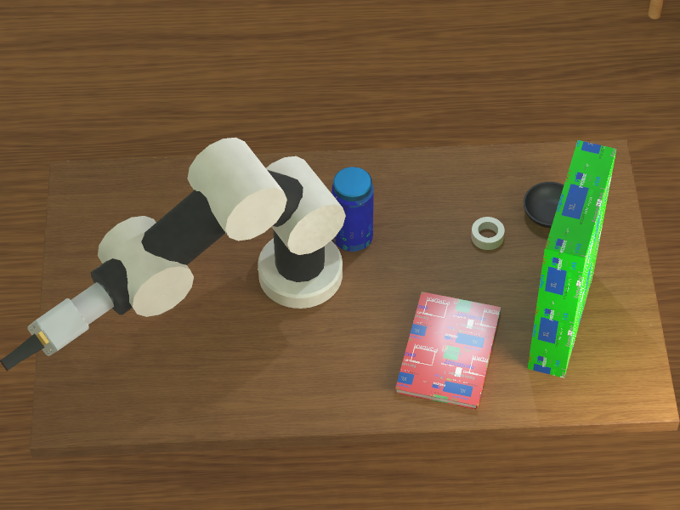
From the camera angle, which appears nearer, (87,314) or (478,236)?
(87,314)

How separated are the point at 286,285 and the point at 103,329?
28.8 centimetres

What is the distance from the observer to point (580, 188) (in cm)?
244.4

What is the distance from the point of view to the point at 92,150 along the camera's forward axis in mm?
3764

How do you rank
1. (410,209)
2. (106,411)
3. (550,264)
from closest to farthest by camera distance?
(550,264)
(106,411)
(410,209)

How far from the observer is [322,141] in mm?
3775

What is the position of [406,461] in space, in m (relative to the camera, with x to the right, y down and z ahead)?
(0.126, 0.390, 3.302)

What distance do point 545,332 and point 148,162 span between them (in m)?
0.747

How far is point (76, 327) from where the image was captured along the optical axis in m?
2.445

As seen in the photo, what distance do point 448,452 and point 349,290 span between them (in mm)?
704

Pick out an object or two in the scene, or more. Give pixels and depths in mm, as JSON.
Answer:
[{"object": "book", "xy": [448, 350], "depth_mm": 2632}, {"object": "jar", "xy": [354, 207], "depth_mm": 2663}]

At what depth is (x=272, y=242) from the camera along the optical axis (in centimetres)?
272.7

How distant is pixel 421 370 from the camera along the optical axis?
8.567 ft

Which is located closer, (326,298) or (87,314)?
(87,314)

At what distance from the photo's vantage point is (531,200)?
2.803 metres

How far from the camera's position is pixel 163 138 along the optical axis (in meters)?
3.784

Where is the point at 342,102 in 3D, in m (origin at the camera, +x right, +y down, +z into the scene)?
(0.005, -0.336, 3.841)

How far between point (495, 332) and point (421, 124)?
3.991ft
